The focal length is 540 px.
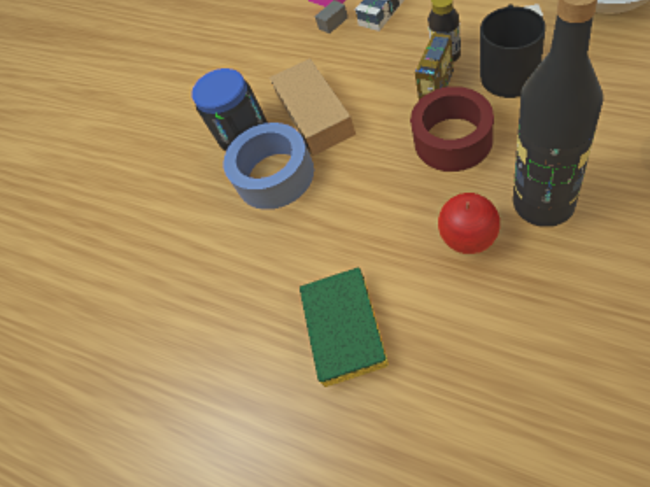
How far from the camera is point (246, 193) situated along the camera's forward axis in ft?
2.34

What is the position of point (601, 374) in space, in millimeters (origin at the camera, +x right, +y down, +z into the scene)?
(280, 133, 536)

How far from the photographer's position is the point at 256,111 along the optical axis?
2.480 ft

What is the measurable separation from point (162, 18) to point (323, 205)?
54.9 centimetres

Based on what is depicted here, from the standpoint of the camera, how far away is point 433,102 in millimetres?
701

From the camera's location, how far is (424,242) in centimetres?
65.6

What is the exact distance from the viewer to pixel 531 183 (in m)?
0.56

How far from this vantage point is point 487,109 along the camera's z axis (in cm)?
67.0

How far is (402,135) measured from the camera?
743 mm

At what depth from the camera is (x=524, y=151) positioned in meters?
0.54

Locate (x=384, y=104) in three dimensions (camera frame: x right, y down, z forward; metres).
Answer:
(0.088, -0.204, 0.779)

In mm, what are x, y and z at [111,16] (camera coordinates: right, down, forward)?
(-397, -427, 1044)

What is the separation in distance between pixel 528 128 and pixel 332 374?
31.9cm

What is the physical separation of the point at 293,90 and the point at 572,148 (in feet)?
1.38

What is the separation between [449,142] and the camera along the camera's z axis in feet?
2.16
